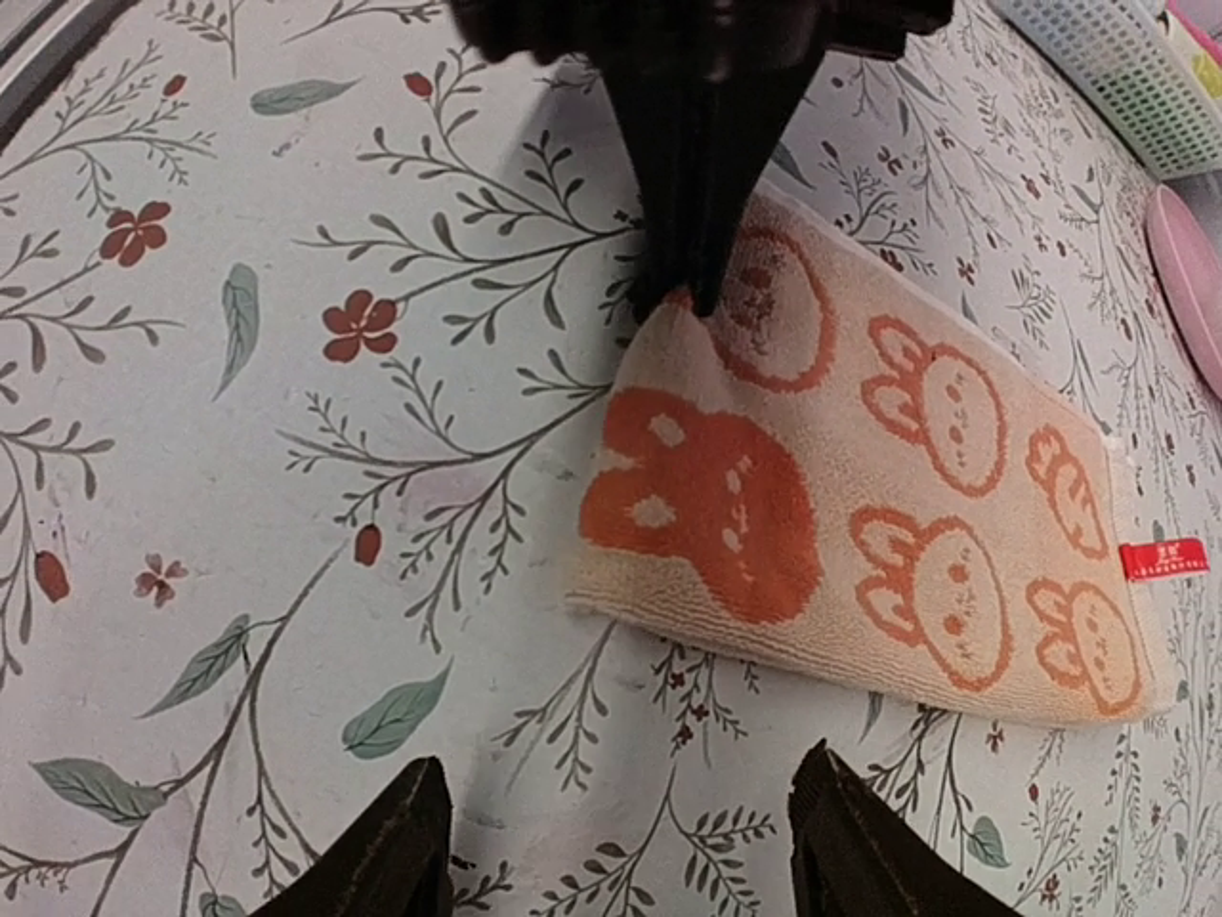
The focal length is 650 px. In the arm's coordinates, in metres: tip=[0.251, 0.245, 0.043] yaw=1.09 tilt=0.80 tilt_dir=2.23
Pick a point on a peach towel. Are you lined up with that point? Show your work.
Peach towel: at (837, 491)
Going straight down, the gripper lands at: (550, 748)
Offset right in the picture ≈ 0.071 m
Offset up in the picture ≈ 0.058 m
Picture right, in the arm's axes = (cos(yaw), sin(yaw)) = (cos(1.09), sin(1.09)) = (0.462, 0.887)
Picture up, in the arm's axes = (-sin(yaw), cos(yaw)) = (-0.887, 0.462)
Move = offset right * picture right + offset up * picture up = 0.071 * (0.462, 0.887) + 0.058 * (-0.887, 0.462) = (-0.019, 0.090) m
Goal = tip + move = (0.251, 0.245) + (-0.019, 0.090) = (0.232, 0.335) m
Distance to move = sqrt((-0.019)^2 + 0.090^2) = 0.092 m
Lined up (within 0.02 m)? 0.092 >= 0.02, so no
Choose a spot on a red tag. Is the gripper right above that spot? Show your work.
Red tag: at (1169, 558)
Going straight down, the gripper lands at: (550, 748)
Offset right in the picture ≈ 0.247 m
Offset up in the picture ≈ 0.032 m
Picture right, in the arm's axes = (cos(yaw), sin(yaw)) = (cos(1.09), sin(1.09)) = (0.462, 0.887)
Picture up, in the arm's axes = (-sin(yaw), cos(yaw)) = (-0.887, 0.462)
Move = offset right * picture right + offset up * picture up = 0.247 * (0.462, 0.887) + 0.032 * (-0.887, 0.462) = (0.086, 0.234) m
Goal = tip + move = (0.251, 0.245) + (0.086, 0.234) = (0.337, 0.479) m
Distance to move = sqrt(0.086^2 + 0.234^2) = 0.249 m
Lined up (within 0.02 m)? 0.249 >= 0.02, so no
